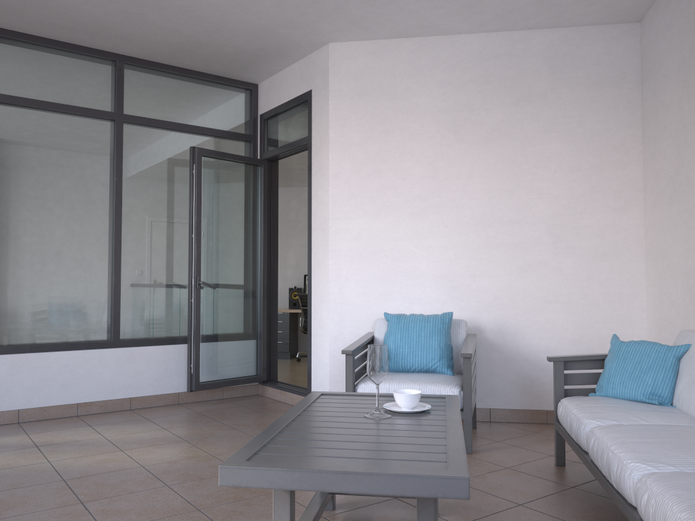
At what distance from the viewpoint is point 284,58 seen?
504cm

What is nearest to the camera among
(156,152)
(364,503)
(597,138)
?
(364,503)

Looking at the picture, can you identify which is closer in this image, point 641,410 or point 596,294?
point 641,410

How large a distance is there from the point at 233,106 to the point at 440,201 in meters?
2.24

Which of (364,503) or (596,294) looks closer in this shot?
(364,503)

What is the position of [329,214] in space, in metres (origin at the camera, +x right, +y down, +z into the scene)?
(-0.14, -0.36, 4.66)

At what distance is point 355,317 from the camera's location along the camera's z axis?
4.59 meters

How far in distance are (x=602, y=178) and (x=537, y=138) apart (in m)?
0.54

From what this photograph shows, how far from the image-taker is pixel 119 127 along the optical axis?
4913 millimetres

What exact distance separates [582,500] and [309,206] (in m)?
2.96

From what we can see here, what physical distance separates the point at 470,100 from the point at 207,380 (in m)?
3.08

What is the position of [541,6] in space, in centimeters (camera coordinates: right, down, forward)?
(133, -173, 410)

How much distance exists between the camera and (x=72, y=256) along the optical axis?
4695 millimetres

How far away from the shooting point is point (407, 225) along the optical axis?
180 inches

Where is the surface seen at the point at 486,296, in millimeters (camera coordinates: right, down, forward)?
(1030, 268, 4444)

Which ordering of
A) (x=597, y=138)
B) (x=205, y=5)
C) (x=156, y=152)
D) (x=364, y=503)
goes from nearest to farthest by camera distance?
(x=364, y=503), (x=205, y=5), (x=597, y=138), (x=156, y=152)

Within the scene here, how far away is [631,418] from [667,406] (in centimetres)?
33

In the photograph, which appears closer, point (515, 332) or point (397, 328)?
point (397, 328)

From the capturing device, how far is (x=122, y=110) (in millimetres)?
4932

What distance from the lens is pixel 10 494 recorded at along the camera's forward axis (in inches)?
113

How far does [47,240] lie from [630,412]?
4116mm

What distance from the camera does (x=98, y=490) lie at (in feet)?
9.62

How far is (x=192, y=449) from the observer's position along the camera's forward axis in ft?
12.0
